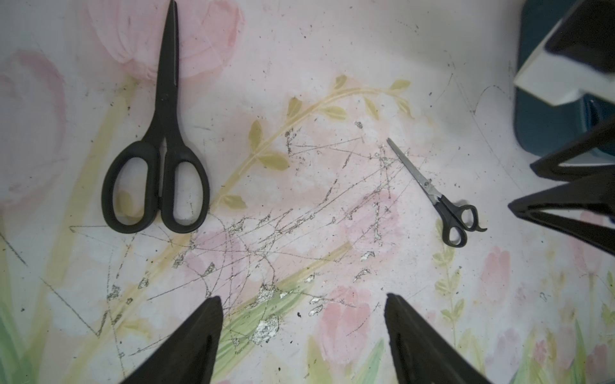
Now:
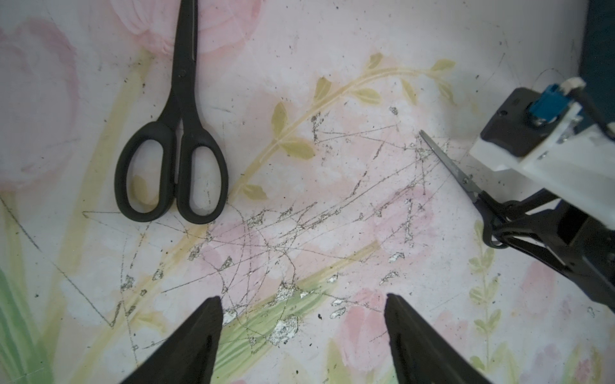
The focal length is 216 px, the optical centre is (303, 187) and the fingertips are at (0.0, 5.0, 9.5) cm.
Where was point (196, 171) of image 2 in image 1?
[180, 184]
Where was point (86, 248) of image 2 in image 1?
[72, 261]
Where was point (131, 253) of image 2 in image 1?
[117, 264]
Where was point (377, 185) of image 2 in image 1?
[347, 191]
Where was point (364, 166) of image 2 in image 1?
[334, 175]
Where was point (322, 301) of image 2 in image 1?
[300, 300]
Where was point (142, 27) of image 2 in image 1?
[127, 56]
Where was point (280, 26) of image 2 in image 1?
[254, 53]
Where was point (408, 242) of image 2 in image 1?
[377, 241]
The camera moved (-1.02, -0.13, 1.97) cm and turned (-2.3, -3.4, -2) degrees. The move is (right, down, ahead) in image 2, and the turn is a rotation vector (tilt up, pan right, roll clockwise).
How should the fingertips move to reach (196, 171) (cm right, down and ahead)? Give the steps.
In image 1: (180, 184)
Lens distortion: small
Corrected for the turn = (180, 184) rotated by (2.3, 3.4, 2) degrees = (197, 172)
Shift in x = 197 - 196 = 1 px, too small to triangulate
Depth ≈ 16.3 cm
Right of the camera = (x - centre x) · depth / focal length = (196 - 303) · 16.3 / 216 = -8.1 cm
Down from the camera = (y - centre y) · depth / focal length = (171 - 187) · 16.3 / 216 = -1.2 cm
Offset = (right, down, depth) - fingertips = (-8.1, -1.2, 16.3) - (0.0, 5.0, 9.5) = (-8.1, -6.2, 6.8) cm
Between the fingers? no
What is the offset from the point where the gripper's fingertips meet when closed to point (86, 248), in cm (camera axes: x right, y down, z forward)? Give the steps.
In image 1: (72, 261)
Lens distortion: small
Corrected for the turn = (72, 261) rotated by (2.3, 3.4, 2) degrees = (98, 240)
Shift in x = 98 - 86 = 12 px
Pixels from centre = 98 - 303 = -205 px
Depth = (focal length · move right - pixels from centre · move ahead) / shift = (216 · (-1.02) - (-205) · 1.97) / 12 = (-220.32 - (-403.85)) / 12 = 183.53 / 12 = 15.3 cm
Right of the camera ≈ -15.4 cm
Down from the camera ≈ 4.1 cm
Offset = (right, down, depth) - fingertips = (-15.4, 4.1, 15.3) - (0.0, 5.0, 9.5) = (-15.4, -0.9, 5.8) cm
Between the fingers? no
